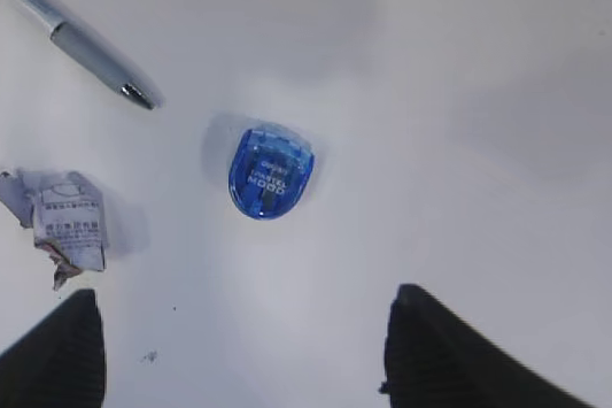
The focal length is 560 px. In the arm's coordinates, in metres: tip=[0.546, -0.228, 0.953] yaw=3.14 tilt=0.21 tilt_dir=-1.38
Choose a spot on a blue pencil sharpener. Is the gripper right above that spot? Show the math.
Blue pencil sharpener: pixel (271, 169)
Where the gripper would land: (247, 170)
Error right in the picture ~ 0.011 m
Error up in the picture ~ 0.000 m
Picture right, in the arm's axes = (cos(yaw), sin(yaw)) = (cos(3.14), sin(3.14)) = (-1.000, 0.002)
Picture up, in the arm's axes = (-sin(yaw), cos(yaw)) = (-0.002, -1.000)
Move = error right * picture right + error up * picture up = 0.011 * (-1.000, 0.002) + 0.000 * (-0.002, -1.000) = (-0.011, 0.000) m
Target = tip + move = (0.546, -0.228) + (-0.011, 0.000) = (0.535, -0.228) m
Length of the move = sqrt((-0.011)**2 + 0.000**2) = 0.011 m
Lined up (within 0.02 m)? 0.011 < 0.02, so yes
